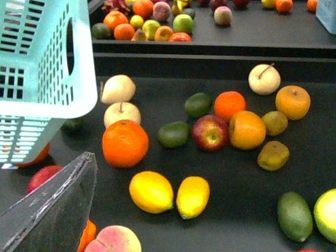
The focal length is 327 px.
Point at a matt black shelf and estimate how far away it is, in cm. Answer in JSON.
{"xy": [231, 244], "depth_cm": 54.4}
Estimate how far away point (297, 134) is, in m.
0.789
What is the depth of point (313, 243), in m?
0.543
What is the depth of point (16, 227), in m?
0.068
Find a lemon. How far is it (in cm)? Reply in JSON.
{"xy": [192, 197], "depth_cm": 57.7}
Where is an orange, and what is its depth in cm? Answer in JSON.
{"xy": [126, 143], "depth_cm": 65.9}
